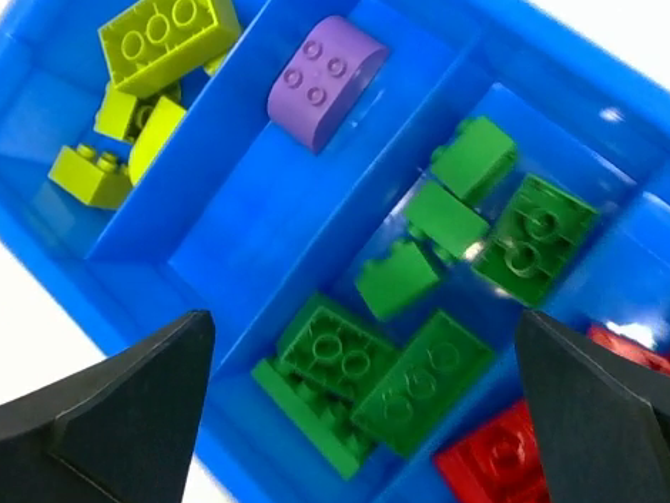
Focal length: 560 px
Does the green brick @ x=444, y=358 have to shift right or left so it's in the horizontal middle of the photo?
left
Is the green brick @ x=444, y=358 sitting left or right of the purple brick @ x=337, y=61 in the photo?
right
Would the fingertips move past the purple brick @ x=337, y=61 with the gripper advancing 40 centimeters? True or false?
true
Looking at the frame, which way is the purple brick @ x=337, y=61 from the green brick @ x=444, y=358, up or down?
up
